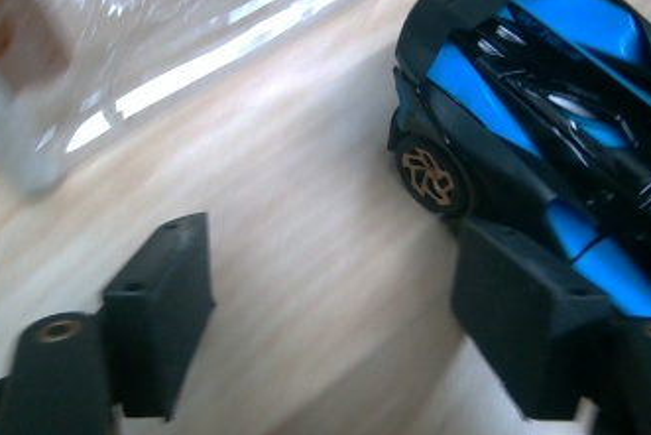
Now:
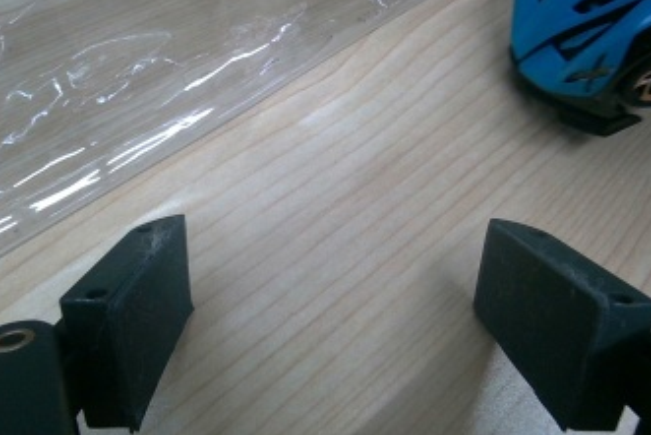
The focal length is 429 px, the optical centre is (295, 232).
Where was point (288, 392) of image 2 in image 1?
[416, 237]
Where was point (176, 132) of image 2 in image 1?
[295, 19]
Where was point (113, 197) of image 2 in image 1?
[245, 75]
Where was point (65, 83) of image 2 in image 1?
out of view
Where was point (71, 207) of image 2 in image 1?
[209, 83]
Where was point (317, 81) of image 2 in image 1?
out of view
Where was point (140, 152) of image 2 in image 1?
[264, 36]
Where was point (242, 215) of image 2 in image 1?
[364, 94]
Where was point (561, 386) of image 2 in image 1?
on the gripper
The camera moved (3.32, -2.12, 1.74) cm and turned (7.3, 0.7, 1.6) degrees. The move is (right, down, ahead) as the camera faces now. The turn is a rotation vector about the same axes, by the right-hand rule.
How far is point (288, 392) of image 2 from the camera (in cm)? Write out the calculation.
Match in image 1: (416, 237)
Lens distortion: small
Corrected for the turn = (416, 237) rotated by (-7.3, -0.7, -1.6) degrees = (412, 289)
Disparity in x = 412 - 288 = 124 px
Pixels from centre = 412 - 295 = 117 px
Depth = (focal length * move right - pixels from centre * move ahead) / disparity = (429 * 3.32 - 117 * 1.74) / 124 = (1424.28 - 203.58) / 124 = 1220.7 / 124 = 9.8 cm
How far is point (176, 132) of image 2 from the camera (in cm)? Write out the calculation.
Match in image 1: (295, 19)
Lens distortion: small
Corrected for the turn = (295, 19) rotated by (-7.3, -0.7, -1.6) degrees = (285, 84)
Disparity in x = 285 - 176 = 109 px
Pixels from centre = 285 - 295 = -10 px
Depth = (focal length * move right - pixels from centre * move ahead) / disparity = (429 * 3.32 - (-10) * 1.74) / 109 = (1424.28 - (-17.4)) / 109 = 1441.68 / 109 = 13.2 cm
